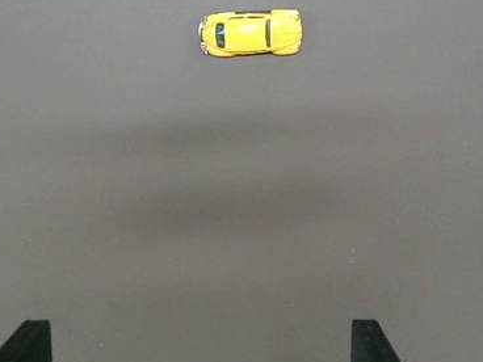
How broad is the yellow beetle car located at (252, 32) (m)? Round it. About 0.04m.
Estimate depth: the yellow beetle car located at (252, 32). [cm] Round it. About 53cm.
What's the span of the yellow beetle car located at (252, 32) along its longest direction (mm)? About 109mm.
